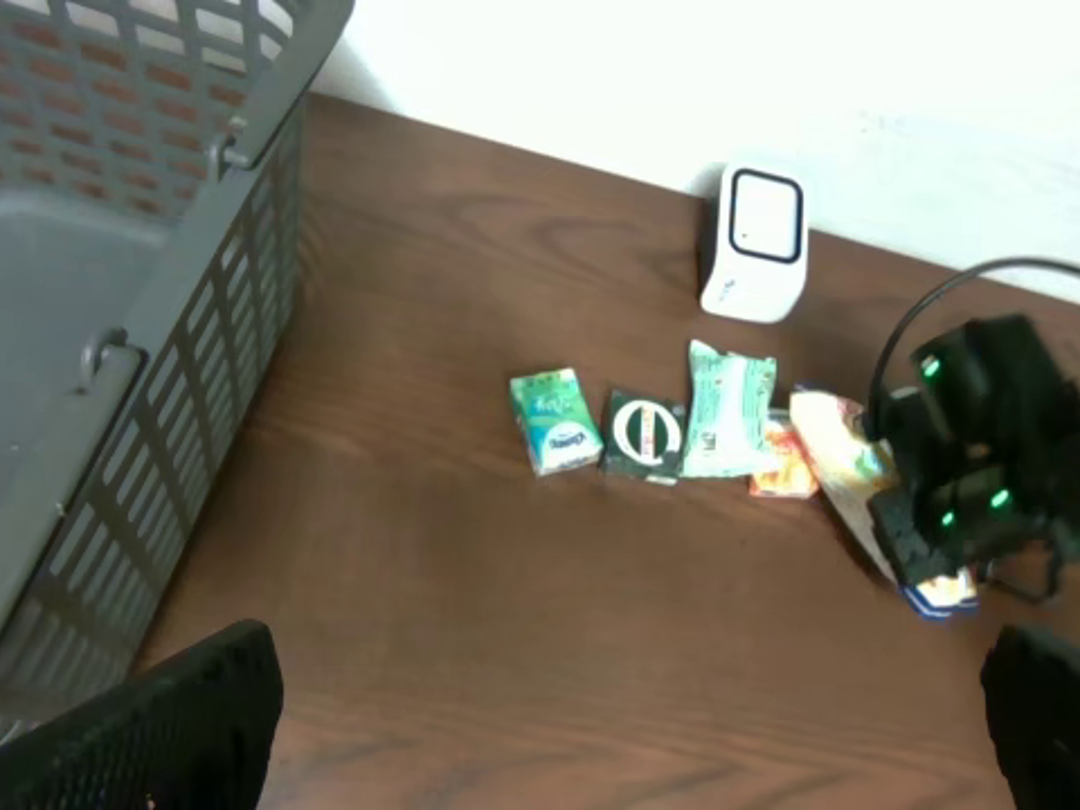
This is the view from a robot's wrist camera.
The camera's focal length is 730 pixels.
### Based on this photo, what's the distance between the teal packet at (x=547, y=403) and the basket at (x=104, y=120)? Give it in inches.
13.7 in

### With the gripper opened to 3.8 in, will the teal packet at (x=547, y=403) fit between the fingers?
yes

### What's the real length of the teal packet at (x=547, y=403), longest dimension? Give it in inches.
3.0 in

